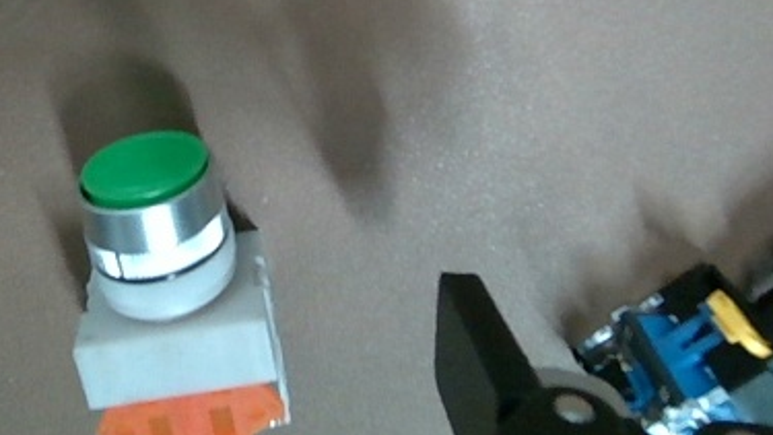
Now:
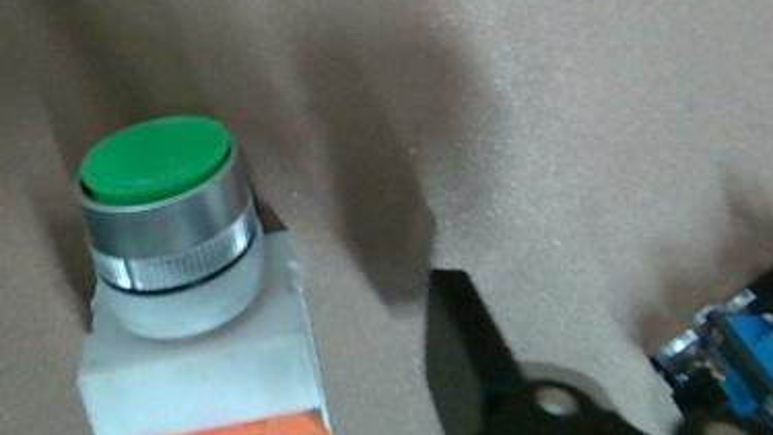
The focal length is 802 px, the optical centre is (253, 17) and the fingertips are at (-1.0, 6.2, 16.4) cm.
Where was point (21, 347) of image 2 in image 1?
[26, 321]
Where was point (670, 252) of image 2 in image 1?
[591, 259]
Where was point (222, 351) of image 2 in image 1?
[195, 332]
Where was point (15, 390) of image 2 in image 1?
[19, 358]
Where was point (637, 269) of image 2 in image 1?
[563, 272]
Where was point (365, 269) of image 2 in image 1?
[325, 263]
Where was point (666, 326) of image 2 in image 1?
[587, 323]
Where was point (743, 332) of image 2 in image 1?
[649, 330]
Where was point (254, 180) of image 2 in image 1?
[230, 186]
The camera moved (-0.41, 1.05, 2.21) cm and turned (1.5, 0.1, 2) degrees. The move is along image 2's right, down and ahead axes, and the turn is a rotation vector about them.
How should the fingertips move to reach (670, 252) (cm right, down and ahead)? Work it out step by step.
Match in image 1: (591, 259)
Lens distortion: small
With the camera's turn undone = (591, 259) rotated by (-1.5, -0.1, -2) degrees = (601, 270)
Disparity in x = 601 − 670 = -69 px
Pixels from centre = 601 − 253 = 348 px
Depth = (focal length × move right − pixels from centre × move ahead) ÷ disparity = (802 × (-0.41) − 348 × 2.21) ÷ (-69) = (-328.82 − 769.08) ÷ (-69) = -1097.9 ÷ (-69) = 15.9 cm
Right of the camera = (x − centre x) × depth ÷ focal length = (670 − 253) × 15.9 ÷ 802 = 8.3 cm
Down from the camera = (y − centre y) × depth ÷ focal length = (252 − 17) × 15.9 ÷ 802 = 4.7 cm
From the fingertips = (right, down, depth) − fingertips = (8.3, 4.7, 15.9) − (-1.0, 6.2, 16.4) = (9.3, -1.5, -0.5) cm
Between the fingers? no
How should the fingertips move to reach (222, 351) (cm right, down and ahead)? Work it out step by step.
Match in image 1: (195, 332)
Lens distortion: small
With the camera's turn undone = (195, 332) rotated by (-1.5, -0.1, -2) degrees = (204, 358)
Disparity in x = 204 − 222 = -18 px
Pixels from centre = 204 − 253 = -49 px
Depth = (focal length × move right − pixels from centre × move ahead) ÷ disparity = (802 × (-0.41) − (-49) × 2.21) ÷ (-18) = (-328.82 − (-108.29)) ÷ (-18) = -220.53 ÷ (-18) = 12.3 cm
Right of the camera = (x − centre x) × depth ÷ focal length = (222 − 253) × 12.3 ÷ 802 = -0.5 cm
Down from the camera = (y − centre y) × depth ÷ focal length = (351 − 17) × 12.3 ÷ 802 = 5.1 cm
From the fingertips = (right, down, depth) − fingertips = (-0.5, 5.1, 12.3) − (-1.0, 6.2, 16.4) = (0.5, -1.1, -4.1) cm
Between the fingers? maybe
